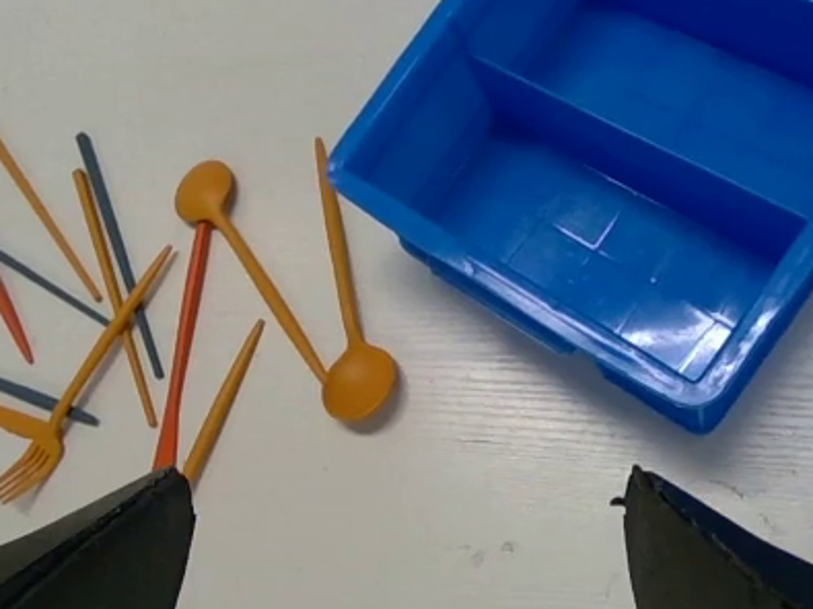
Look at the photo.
Is the blue tray seen at 667,91 positioned less than 60 cm from the arm's fingertips?
[A] Yes
[B] No
A
How should I move, left or right, to get my gripper in line with the spoon seen at 361,379?
[A] right
[B] left
B
